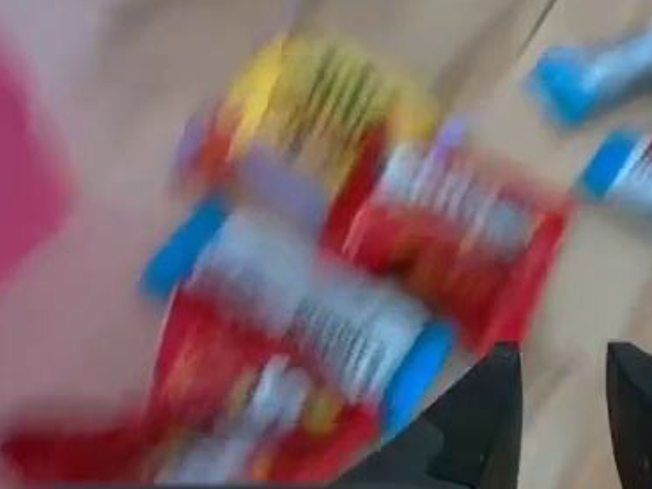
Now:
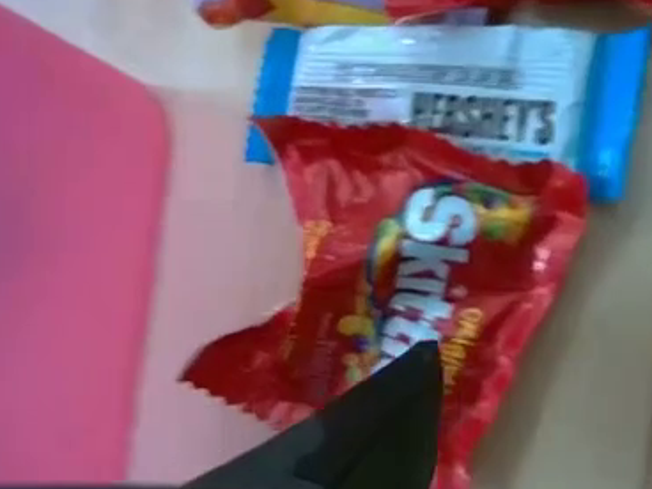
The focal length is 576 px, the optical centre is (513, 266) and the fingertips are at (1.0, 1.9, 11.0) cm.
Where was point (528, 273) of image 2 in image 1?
[322, 454]
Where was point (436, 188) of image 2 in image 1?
[290, 366]
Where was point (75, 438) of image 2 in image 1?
out of view
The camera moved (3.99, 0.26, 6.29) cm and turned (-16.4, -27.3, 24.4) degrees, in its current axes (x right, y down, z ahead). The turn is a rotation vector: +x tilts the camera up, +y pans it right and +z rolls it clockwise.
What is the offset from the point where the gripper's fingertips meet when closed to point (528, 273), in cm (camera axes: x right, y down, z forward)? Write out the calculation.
Same point in image 1: (322, 454)
Lens distortion: small
Corrected for the turn = (322, 454) rotated by (16.4, 27.3, -24.4) degrees = (654, 284)
Shift in x = 654 - 528 = 126 px
Pixels from centre = 654 - 513 = 141 px
Depth = (focal length * move right - pixels from centre * move ahead) / shift = (576 * 3.99 - 141 * 6.29) / 126 = (2298.24 - 886.89) / 126 = 1411.35 / 126 = 11.2 cm
Right of the camera = (x - centre x) * depth / focal length = (528 - 513) * 11.2 / 576 = 0.3 cm
Down from the camera = (y - centre y) * depth / focal length = (273 - 266) * 11.2 / 576 = 0.1 cm
Offset = (right, down, depth) - fingertips = (0.3, 0.1, 11.2) - (1.0, 1.9, 11.0) = (-0.7, -1.8, 0.2) cm
Between the fingers? maybe
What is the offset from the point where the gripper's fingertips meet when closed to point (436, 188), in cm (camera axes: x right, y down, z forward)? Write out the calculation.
Same point in image 1: (290, 366)
Lens distortion: small
Corrected for the turn = (290, 366) rotated by (16.4, 27.3, -24.4) degrees = (593, 222)
Shift in x = 593 - 436 = 157 px
Pixels from centre = 593 - 513 = 80 px
Depth = (focal length * move right - pixels from centre * move ahead) / shift = (576 * 3.99 - 80 * 6.29) / 157 = (2298.24 - 503.2) / 157 = 1795.04 / 157 = 11.4 cm
Right of the camera = (x - centre x) * depth / focal length = (436 - 513) * 11.4 / 576 = -1.5 cm
Down from the camera = (y - centre y) * depth / focal length = (188 - 266) * 11.4 / 576 = -1.5 cm
Offset = (right, down, depth) - fingertips = (-1.5, -1.5, 11.4) - (1.0, 1.9, 11.0) = (-2.5, -3.4, 0.4) cm
Between the fingers? no
